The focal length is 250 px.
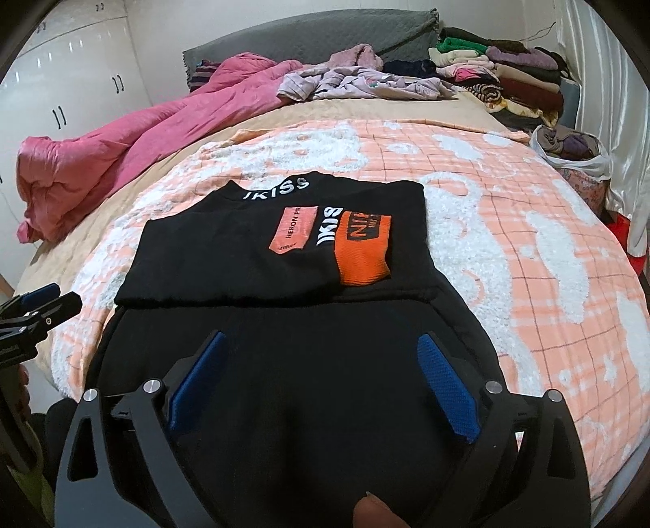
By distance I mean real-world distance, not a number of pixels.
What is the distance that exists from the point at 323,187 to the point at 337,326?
196 mm

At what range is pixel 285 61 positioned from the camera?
1.209 m

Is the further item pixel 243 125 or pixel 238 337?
pixel 243 125

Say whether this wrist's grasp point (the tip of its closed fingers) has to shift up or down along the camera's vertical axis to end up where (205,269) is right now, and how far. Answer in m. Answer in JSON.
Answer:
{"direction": "up", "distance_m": 0.034}

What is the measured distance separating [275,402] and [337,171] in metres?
0.335

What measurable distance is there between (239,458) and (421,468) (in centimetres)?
12.6

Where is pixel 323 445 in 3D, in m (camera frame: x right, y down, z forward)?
(0.000, 0.120, 0.136)

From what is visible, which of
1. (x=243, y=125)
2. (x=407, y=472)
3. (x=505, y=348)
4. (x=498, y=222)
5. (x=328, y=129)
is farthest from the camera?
(x=243, y=125)

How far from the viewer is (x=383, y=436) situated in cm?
13.4

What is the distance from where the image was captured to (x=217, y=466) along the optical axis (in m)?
0.127

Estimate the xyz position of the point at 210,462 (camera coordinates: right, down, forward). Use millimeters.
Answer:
(-84, 146, 128)

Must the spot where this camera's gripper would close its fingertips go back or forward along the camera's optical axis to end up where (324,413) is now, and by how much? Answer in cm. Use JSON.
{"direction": "forward", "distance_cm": 2.2}

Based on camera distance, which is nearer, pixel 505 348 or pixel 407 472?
pixel 407 472

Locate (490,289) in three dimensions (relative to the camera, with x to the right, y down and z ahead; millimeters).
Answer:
(155, 21, 192)

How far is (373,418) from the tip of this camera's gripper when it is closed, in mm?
75

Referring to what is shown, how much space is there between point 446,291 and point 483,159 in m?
0.359

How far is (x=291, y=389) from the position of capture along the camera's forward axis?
0.544 ft

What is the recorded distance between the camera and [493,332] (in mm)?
167

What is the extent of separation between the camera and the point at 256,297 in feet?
0.695

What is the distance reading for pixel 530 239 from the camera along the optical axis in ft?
0.741

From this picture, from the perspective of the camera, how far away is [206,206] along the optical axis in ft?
1.081

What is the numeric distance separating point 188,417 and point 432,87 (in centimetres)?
109.1

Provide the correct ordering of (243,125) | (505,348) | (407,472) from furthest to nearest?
(243,125)
(505,348)
(407,472)

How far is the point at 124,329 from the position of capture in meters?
0.207

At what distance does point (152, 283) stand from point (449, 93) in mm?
1100

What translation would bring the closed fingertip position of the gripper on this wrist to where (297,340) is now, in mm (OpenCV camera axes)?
(-21, 21, 62)

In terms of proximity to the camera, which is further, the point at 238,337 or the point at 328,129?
the point at 328,129
